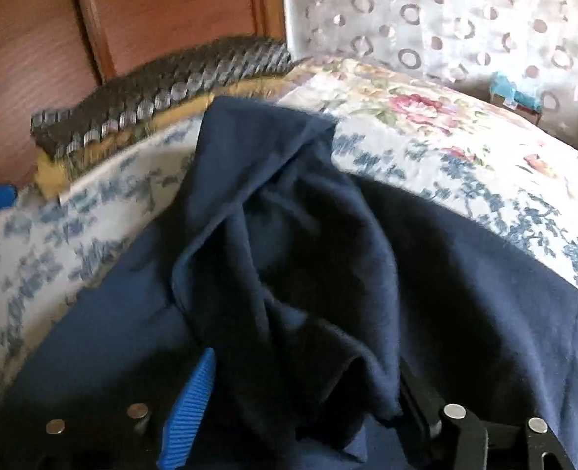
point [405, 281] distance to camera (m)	0.130
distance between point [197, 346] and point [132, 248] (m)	0.061
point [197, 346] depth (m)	0.109
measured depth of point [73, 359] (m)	0.095
